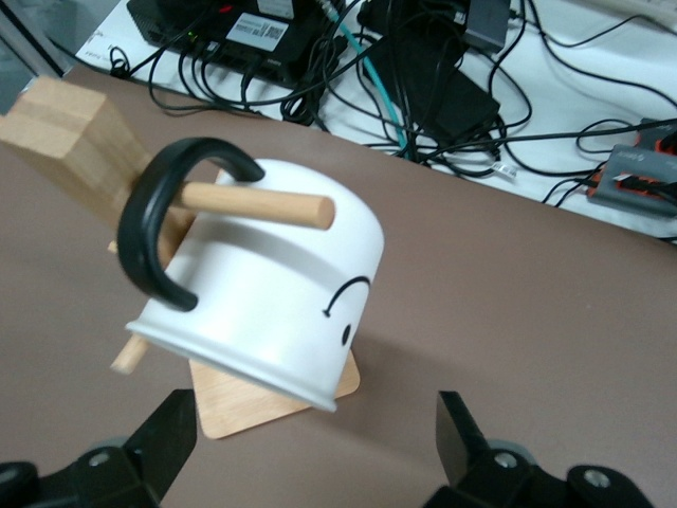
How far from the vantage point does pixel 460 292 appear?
1.465 ft

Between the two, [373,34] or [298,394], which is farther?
[373,34]

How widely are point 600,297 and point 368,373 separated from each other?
0.264m

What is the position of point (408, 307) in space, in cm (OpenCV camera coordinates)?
(7.2, 5.3, 44.2)

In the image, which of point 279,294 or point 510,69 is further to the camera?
point 510,69

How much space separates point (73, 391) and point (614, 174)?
2.073 ft

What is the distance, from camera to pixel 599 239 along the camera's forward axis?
46.4cm

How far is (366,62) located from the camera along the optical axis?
51.2cm

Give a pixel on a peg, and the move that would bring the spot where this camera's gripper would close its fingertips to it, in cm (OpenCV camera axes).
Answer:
[253,204], offset (-1.5, -7.8, -4.5)

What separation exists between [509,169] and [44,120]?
0.490m

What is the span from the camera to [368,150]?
51.4 cm

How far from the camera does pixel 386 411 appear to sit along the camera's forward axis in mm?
404

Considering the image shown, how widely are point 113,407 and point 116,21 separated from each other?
22.65 inches

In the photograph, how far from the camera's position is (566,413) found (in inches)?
15.71

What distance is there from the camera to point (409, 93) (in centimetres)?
51.5

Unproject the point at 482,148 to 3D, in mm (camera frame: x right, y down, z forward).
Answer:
(177, -138, 513)

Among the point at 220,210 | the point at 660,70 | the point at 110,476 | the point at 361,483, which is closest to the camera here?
the point at 110,476

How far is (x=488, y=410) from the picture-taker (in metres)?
0.402
